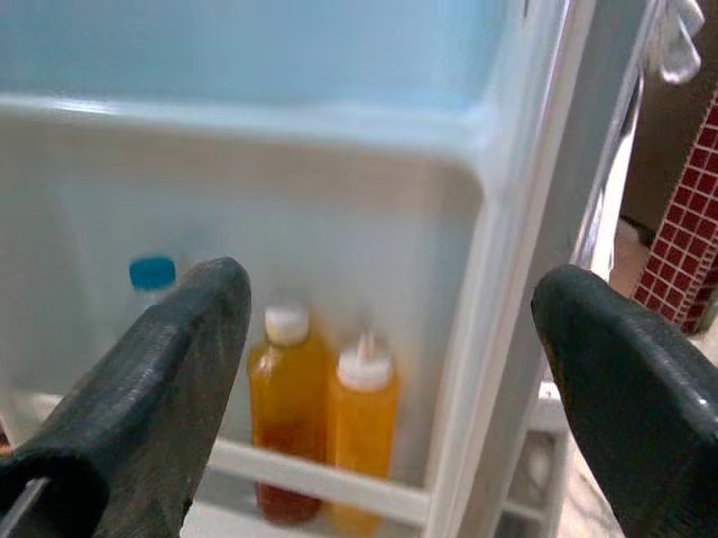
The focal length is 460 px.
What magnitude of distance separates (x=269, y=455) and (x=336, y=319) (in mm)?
103

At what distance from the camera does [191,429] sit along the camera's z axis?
6.9 centimetres

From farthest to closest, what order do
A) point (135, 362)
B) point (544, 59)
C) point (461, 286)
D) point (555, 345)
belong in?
point (461, 286) > point (544, 59) > point (555, 345) > point (135, 362)

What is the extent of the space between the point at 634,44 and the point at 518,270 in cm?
9.8

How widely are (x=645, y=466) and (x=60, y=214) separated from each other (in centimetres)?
35.8

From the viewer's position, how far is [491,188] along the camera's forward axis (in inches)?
7.84

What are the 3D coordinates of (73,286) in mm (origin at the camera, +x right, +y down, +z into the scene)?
(-216, 17, 345)

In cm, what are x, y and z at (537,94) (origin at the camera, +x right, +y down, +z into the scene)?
(7.1, -6.6, 17.7)

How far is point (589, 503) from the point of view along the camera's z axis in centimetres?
74.6

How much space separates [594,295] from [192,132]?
0.202 meters

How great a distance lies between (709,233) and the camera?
40.64 inches

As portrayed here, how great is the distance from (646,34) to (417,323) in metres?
0.192

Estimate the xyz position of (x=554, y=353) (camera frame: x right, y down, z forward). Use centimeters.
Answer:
(4.0, 1.8, 9.3)

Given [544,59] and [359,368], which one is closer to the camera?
[544,59]

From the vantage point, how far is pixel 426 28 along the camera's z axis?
8.75 inches

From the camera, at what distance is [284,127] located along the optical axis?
0.703ft

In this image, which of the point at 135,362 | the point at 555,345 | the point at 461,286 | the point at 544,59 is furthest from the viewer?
the point at 461,286

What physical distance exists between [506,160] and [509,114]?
0.061 feet

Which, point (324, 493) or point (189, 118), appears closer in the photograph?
point (189, 118)

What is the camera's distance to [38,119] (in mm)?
240

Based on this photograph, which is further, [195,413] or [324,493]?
[324,493]

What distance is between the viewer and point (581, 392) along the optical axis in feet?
0.269

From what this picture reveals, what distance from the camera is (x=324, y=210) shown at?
275 mm
